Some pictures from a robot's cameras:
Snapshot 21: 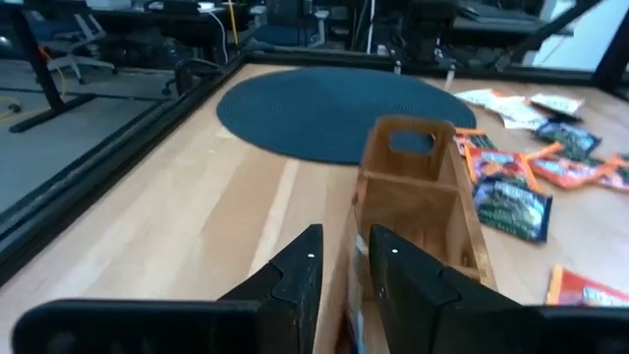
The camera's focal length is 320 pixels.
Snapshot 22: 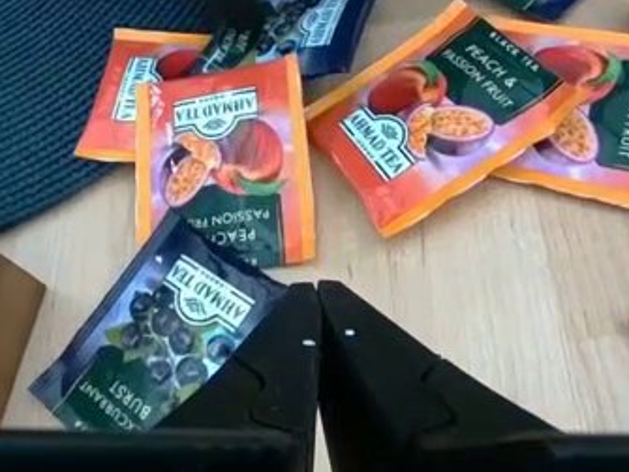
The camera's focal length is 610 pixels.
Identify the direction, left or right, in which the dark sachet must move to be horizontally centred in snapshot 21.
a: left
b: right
a
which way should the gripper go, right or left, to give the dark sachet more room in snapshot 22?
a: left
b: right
b
